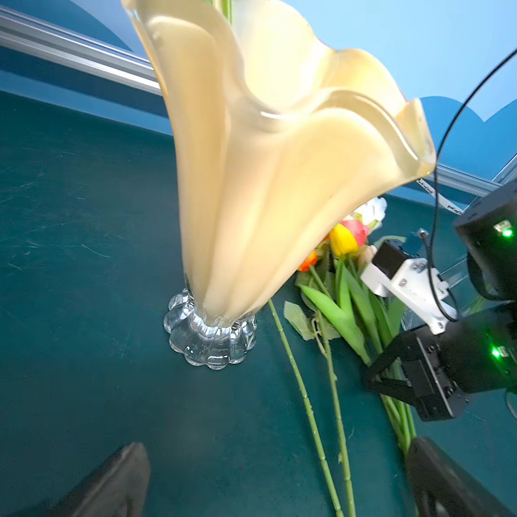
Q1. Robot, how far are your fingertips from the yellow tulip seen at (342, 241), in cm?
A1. 29.4 cm

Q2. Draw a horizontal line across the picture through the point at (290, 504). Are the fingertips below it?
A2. no

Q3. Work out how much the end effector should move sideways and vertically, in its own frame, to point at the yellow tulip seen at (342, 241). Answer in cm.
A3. right 8.0 cm and down 4.1 cm

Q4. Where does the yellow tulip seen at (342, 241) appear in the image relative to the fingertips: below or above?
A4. above

